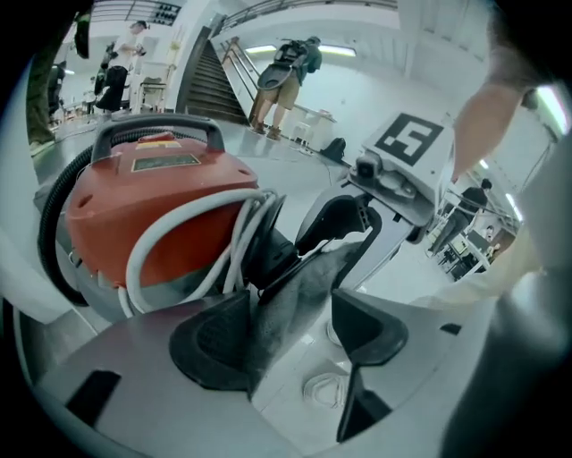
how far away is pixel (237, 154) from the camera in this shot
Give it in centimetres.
60.1
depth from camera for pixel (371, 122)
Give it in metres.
1.989
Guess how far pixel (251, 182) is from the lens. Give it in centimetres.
11.0
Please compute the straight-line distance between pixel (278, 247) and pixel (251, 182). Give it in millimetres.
66
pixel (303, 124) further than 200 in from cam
no
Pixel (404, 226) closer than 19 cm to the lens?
yes
